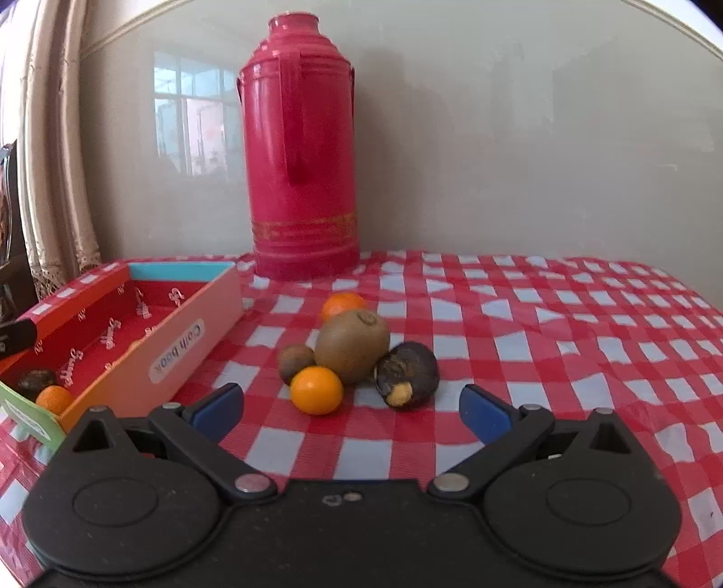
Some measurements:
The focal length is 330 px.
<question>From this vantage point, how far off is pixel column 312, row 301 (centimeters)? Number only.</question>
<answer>36.2</answer>
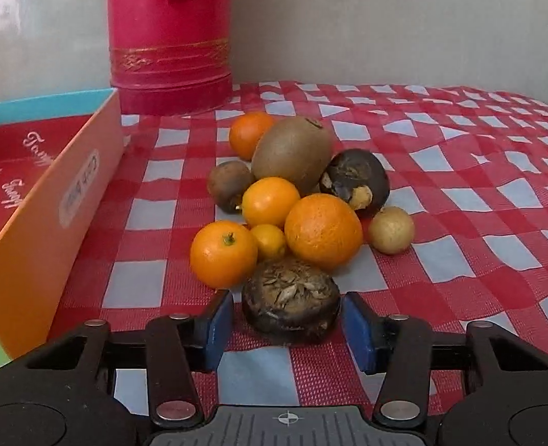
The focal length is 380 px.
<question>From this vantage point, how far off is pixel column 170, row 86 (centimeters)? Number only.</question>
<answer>36.6</answer>
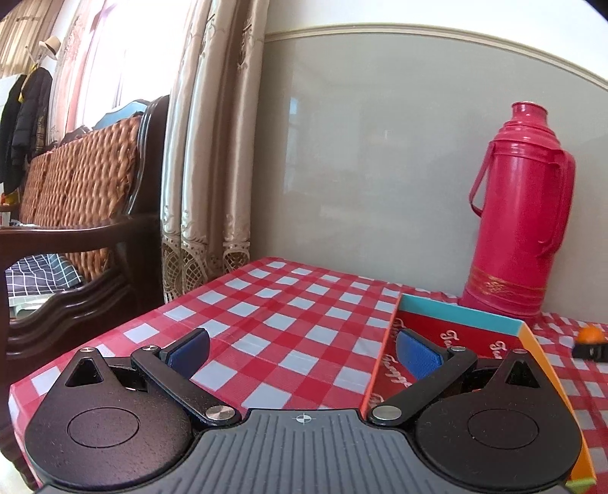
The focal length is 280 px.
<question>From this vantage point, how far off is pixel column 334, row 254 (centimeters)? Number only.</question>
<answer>59.0</answer>
